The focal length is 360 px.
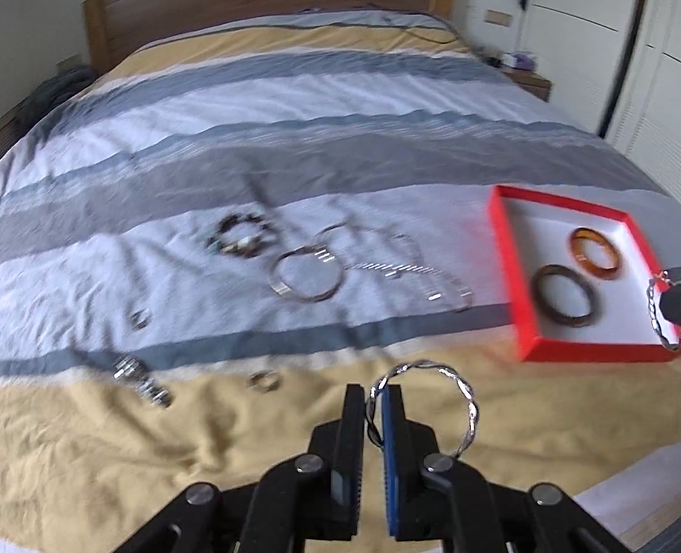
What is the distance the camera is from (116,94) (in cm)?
91.7

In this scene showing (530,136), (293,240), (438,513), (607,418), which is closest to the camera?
(438,513)

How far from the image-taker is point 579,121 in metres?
1.287

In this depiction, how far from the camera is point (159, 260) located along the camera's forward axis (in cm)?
33.6

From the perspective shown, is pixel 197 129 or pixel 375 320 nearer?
pixel 375 320

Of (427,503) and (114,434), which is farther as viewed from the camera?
(114,434)

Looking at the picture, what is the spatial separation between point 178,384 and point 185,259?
0.142m

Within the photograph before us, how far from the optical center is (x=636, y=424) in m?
0.203

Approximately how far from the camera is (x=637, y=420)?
0.205 m

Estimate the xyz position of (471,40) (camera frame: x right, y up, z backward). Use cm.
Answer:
(68.4, 134.0, -156.1)

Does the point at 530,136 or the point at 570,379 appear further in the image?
the point at 530,136

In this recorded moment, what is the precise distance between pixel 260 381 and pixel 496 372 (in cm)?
18.2

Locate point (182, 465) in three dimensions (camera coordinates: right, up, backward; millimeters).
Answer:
(-112, -126, -201)

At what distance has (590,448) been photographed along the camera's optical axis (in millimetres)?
197

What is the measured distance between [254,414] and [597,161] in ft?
2.267

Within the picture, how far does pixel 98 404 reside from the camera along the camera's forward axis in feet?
0.749

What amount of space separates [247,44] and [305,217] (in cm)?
109.9

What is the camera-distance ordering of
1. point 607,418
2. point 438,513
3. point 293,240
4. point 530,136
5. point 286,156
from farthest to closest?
point 530,136, point 286,156, point 293,240, point 607,418, point 438,513

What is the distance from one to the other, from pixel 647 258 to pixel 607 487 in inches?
10.98

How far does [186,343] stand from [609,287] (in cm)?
43.1

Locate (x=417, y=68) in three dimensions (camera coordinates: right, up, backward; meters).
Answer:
(0.209, 0.619, -0.901)

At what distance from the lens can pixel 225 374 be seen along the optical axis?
25.4 cm

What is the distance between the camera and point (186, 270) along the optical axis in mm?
326
